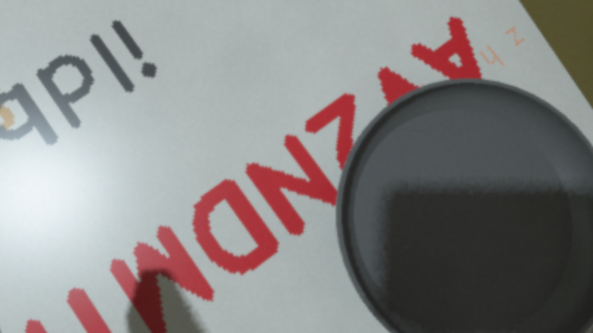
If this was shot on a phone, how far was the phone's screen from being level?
~9°
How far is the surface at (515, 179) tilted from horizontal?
~0°
